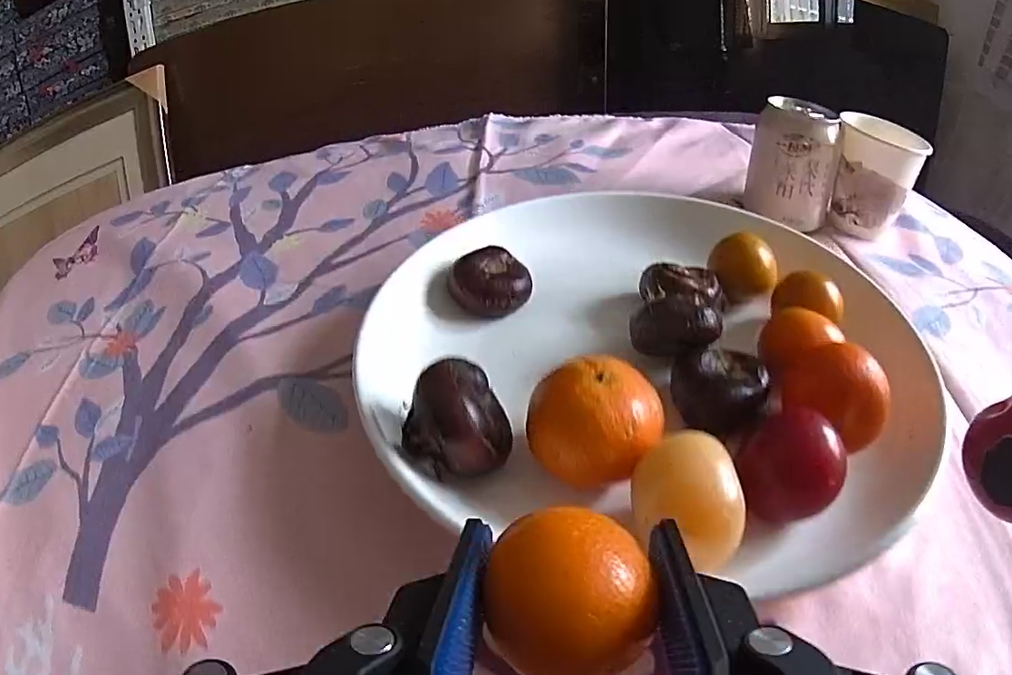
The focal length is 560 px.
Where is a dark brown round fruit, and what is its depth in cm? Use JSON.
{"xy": [487, 278], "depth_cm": 25.9}
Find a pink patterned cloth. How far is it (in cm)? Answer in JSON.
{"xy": [145, 484], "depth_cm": 19.4}
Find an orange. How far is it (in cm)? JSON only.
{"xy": [568, 578], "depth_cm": 9.6}
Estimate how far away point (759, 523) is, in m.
0.19
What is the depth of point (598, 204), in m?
0.32
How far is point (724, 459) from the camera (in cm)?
16.2
